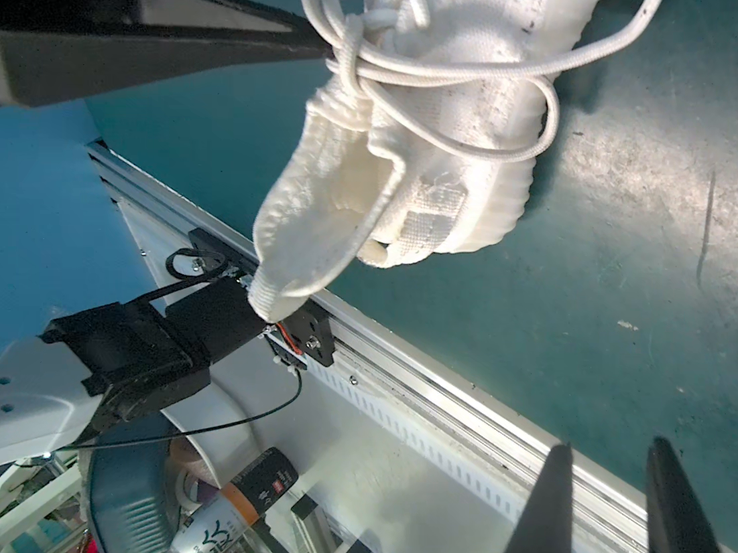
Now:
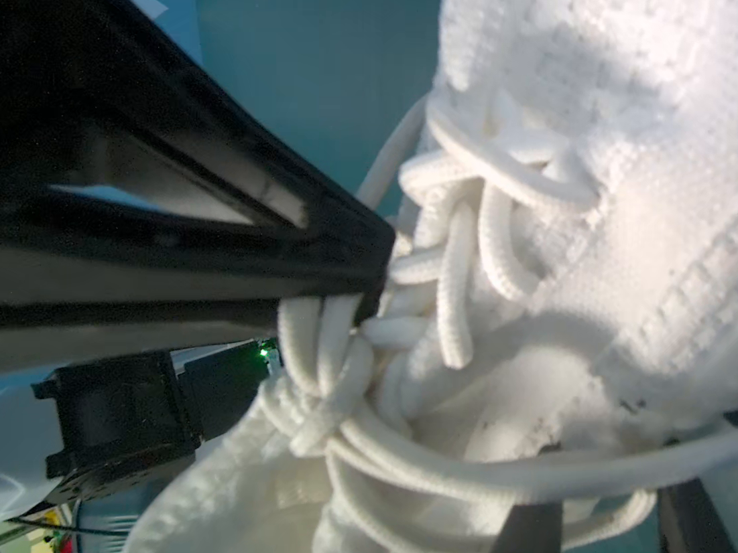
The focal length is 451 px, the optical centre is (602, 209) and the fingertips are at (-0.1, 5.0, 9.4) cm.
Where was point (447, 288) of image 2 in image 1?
out of view
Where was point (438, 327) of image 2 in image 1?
[408, 1]
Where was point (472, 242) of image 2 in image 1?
out of view
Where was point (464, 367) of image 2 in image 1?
[428, 28]
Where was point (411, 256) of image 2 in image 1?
out of view
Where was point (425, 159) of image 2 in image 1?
out of view
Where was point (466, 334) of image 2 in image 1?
[425, 4]
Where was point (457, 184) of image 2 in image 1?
out of view
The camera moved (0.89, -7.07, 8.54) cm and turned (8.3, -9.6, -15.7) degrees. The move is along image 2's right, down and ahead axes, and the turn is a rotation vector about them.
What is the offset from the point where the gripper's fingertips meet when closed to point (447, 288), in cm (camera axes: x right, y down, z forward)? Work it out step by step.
In image 1: out of view, so can't triangulate
Depth by eye: about 7.8 cm
Right of the camera = (x - centre x) * depth / focal length = (447 - 602) * 7.8 / 451 = -2.7 cm
Down from the camera = (y - centre y) * depth / focal length = (288 - 209) * 7.8 / 451 = 1.4 cm
Offset = (right, down, depth) - fingertips = (-2.7, 1.4, 7.8) - (-0.1, 5.0, 9.4) = (-2.6, -3.6, -1.6) cm
Between the fingers? no
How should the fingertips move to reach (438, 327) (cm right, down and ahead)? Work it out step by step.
In image 1: (408, 1)
Lens distortion: small, but non-square pixels can throw off triangulation
Depth by eye: about 8.0 cm
Right of the camera = (x - centre x) * depth / focal length = (438 - 602) * 8.0 / 451 = -2.9 cm
Down from the camera = (y - centre y) * depth / focal length = (327 - 209) * 8.0 / 451 = 2.1 cm
Offset = (right, down, depth) - fingertips = (-2.9, 2.1, 8.0) - (-0.1, 5.0, 9.4) = (-2.8, -2.9, -1.4) cm
Between the fingers? no
